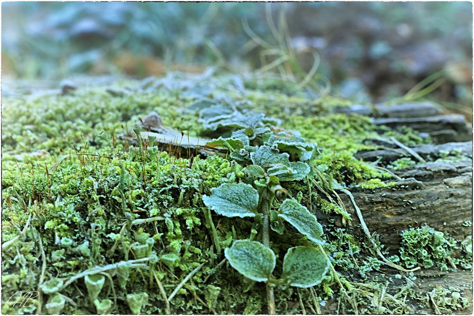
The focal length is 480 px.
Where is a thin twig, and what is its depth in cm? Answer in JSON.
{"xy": [107, 268], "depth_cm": 16.4}
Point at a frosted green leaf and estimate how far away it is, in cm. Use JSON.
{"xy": [233, 200], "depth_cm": 18.3}
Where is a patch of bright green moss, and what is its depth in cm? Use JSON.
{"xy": [426, 248], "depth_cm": 20.7}
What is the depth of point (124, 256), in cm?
17.0
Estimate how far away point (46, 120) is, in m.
0.262
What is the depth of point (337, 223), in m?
0.202
